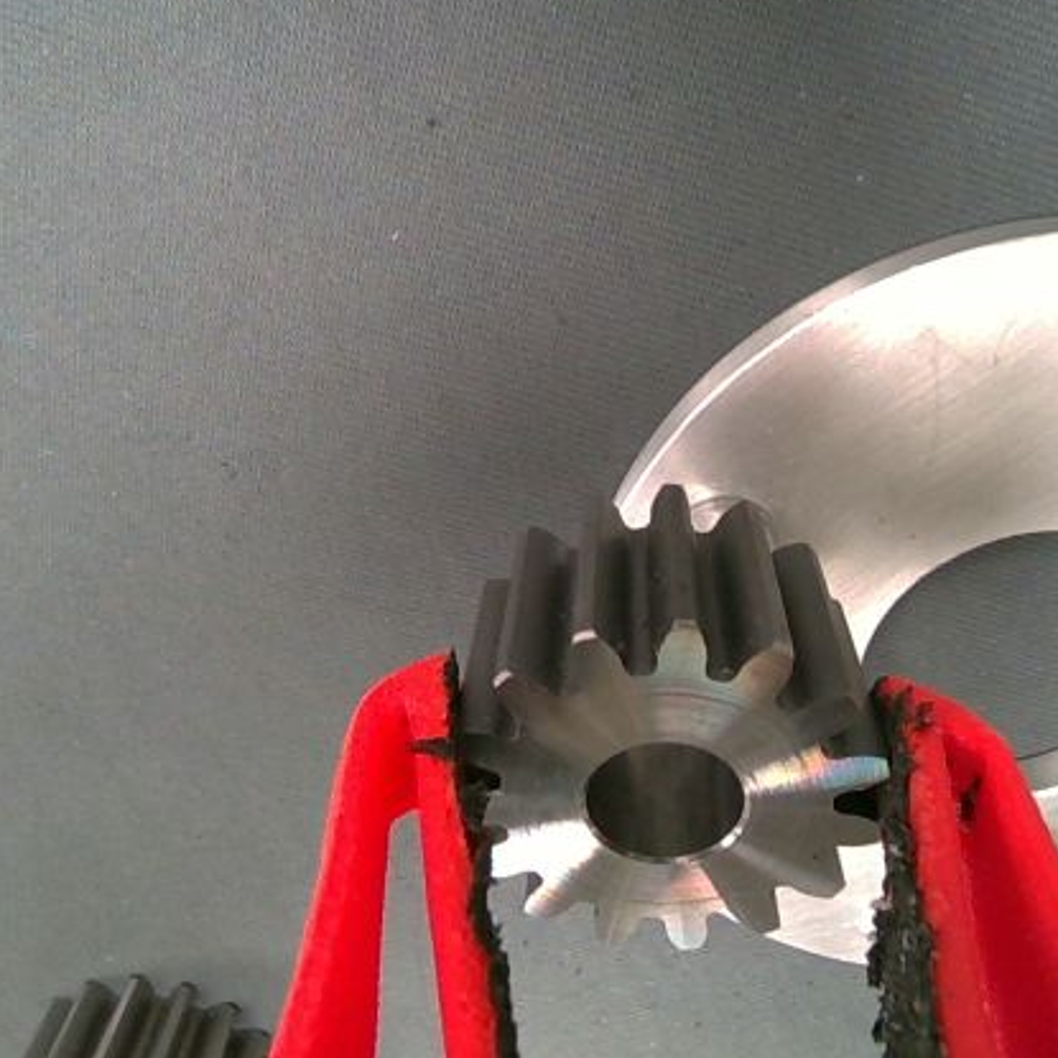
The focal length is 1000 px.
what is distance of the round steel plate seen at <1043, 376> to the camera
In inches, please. 5.3 inches
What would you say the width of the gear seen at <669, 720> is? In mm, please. 34 millimeters
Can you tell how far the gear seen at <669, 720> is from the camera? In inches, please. 3.3 inches
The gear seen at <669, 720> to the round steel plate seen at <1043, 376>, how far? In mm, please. 82 millimeters
